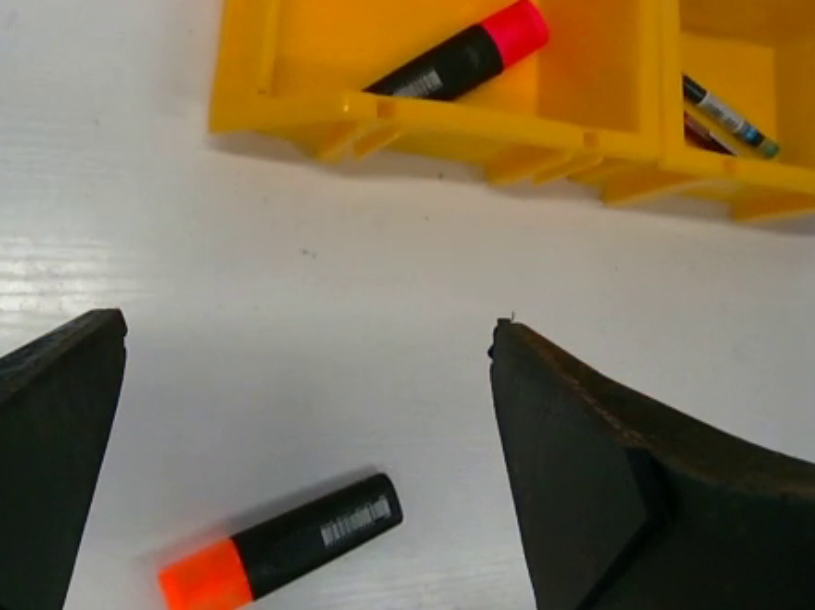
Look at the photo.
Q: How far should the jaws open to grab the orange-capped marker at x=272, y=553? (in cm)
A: About 2.6 cm
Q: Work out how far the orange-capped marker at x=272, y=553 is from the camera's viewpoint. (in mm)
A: About 292 mm
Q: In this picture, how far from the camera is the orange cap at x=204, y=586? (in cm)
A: About 28.3 cm
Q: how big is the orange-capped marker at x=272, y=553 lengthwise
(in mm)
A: About 103 mm
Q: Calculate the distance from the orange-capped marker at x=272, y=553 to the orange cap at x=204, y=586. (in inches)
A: About 1.2 in
